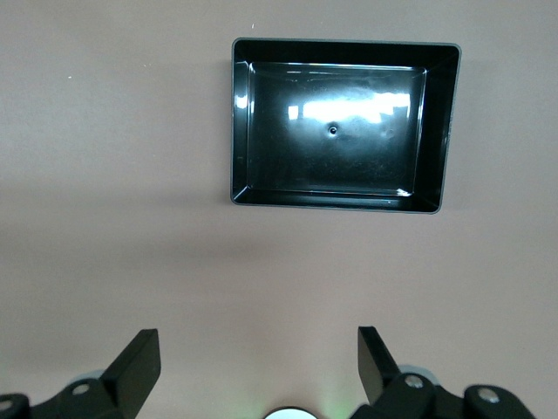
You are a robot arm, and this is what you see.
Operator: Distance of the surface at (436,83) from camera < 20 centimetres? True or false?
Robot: false
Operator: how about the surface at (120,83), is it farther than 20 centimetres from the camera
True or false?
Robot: true
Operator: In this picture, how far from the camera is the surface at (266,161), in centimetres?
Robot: The camera sees the surface at (266,161) at a depth of 61.0 centimetres.
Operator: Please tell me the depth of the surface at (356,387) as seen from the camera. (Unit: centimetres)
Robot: In this image, the depth of the surface at (356,387) is roughly 69.2 centimetres.
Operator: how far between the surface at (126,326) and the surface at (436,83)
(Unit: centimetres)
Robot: From the surface at (126,326) to the surface at (436,83) it is 74.1 centimetres.
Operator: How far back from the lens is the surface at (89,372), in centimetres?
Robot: The surface at (89,372) appears at a camera distance of 72.6 centimetres.
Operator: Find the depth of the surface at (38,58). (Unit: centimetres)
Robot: Seen from the camera, the surface at (38,58) lies at a depth of 59.7 centimetres.
